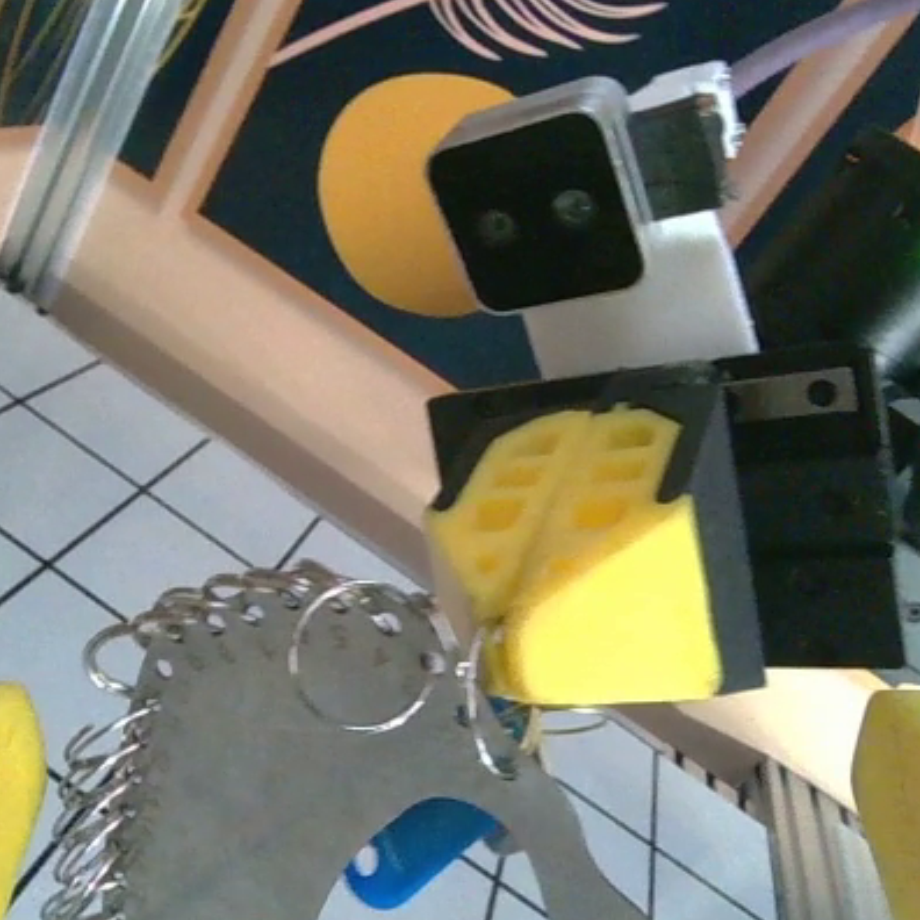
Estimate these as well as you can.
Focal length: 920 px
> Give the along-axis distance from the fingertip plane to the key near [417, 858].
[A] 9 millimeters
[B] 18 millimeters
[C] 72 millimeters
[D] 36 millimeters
[D]
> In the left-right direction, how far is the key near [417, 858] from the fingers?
Left by 5 millimeters
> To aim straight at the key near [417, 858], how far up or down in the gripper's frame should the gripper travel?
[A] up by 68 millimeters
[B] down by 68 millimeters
[B]
